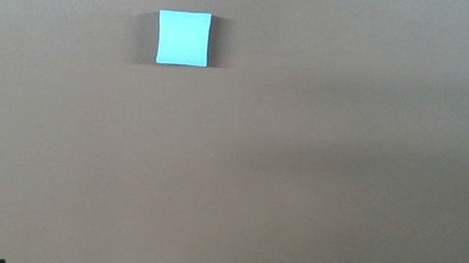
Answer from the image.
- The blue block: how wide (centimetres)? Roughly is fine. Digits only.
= 6
